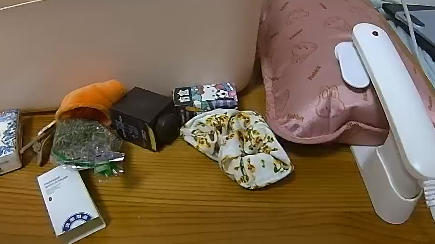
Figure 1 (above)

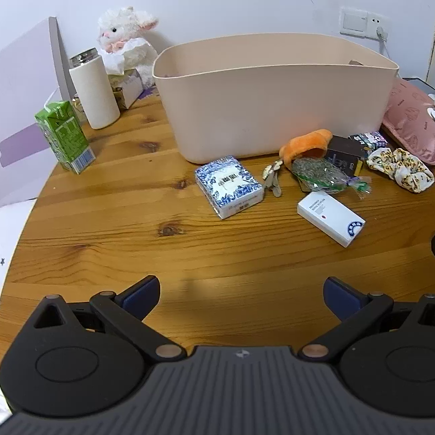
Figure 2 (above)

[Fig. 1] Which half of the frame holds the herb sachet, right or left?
left
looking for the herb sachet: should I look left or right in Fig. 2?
right
